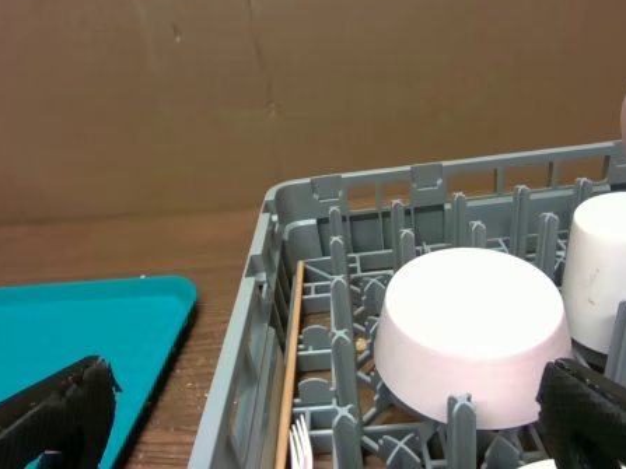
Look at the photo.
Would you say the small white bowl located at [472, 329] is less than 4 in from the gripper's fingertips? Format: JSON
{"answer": false}
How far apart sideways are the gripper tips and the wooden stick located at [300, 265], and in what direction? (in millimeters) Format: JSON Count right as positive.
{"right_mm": -28}
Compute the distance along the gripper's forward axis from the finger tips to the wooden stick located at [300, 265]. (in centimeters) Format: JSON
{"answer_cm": 31.8}
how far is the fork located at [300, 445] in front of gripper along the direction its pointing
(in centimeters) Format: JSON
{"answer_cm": 11.3}
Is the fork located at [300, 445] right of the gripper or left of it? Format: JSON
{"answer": "left"}
